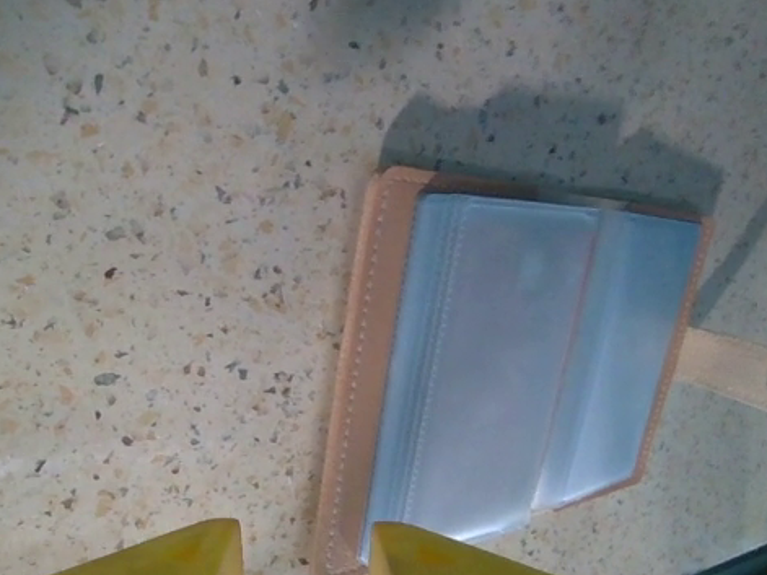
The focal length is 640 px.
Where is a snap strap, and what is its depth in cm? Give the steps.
Pixel: (753, 375)
Endpoints: (742, 402), (758, 346)
Apparent size = √((758 - 742)² + (402 - 346)²) = 58 px
Actual size ≈ 2.0 cm
Distance from the camera = focal length × actual size / apparent size = 640 × 2.0 / 58 = 22.1 cm
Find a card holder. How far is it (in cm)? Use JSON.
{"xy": [517, 364], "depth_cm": 16.8}
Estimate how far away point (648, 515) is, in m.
0.278
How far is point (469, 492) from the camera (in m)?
0.171
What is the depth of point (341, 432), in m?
0.147
